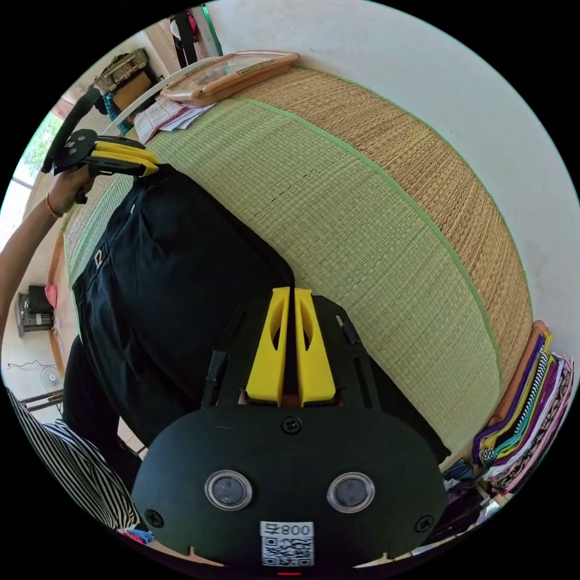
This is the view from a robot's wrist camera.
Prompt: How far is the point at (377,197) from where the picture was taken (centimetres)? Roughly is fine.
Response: 18 cm

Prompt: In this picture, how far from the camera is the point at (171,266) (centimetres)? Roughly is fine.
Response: 19 cm

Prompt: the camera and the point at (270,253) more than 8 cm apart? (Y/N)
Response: Y

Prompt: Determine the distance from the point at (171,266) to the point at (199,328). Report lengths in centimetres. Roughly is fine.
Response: 9 cm

